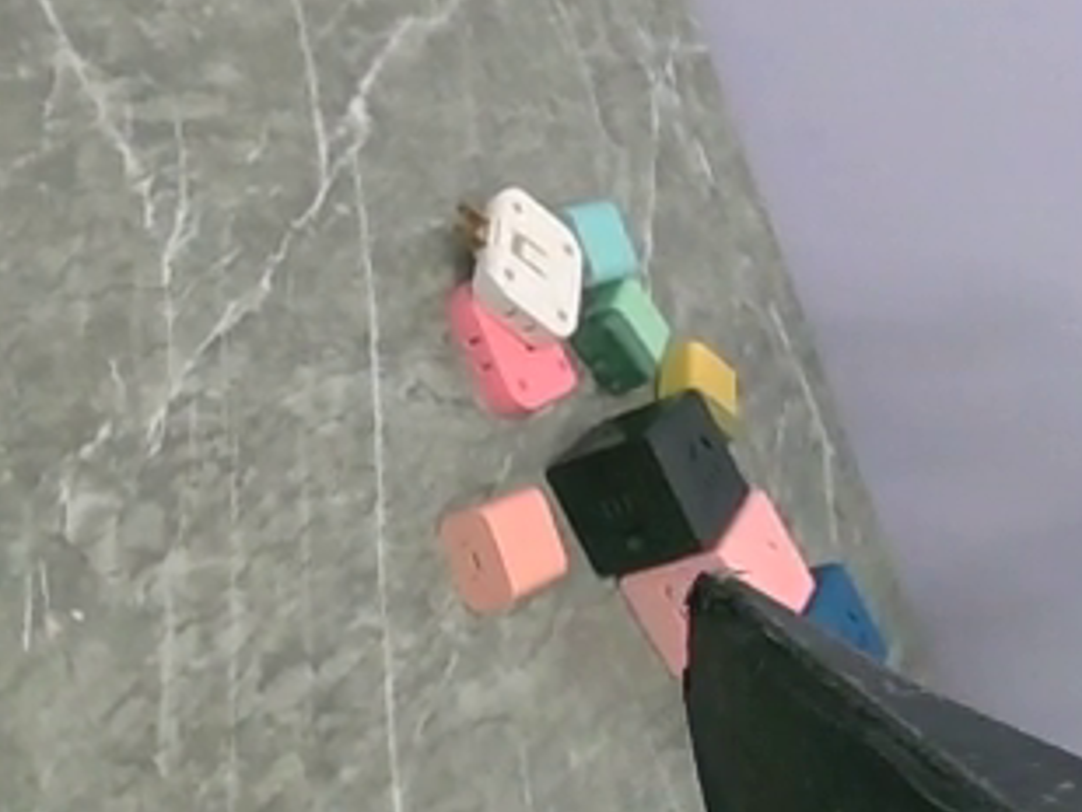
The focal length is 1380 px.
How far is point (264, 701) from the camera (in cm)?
48.6
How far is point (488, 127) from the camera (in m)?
0.688
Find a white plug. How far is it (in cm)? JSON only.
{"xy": [530, 253], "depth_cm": 62.4}
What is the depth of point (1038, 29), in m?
0.780
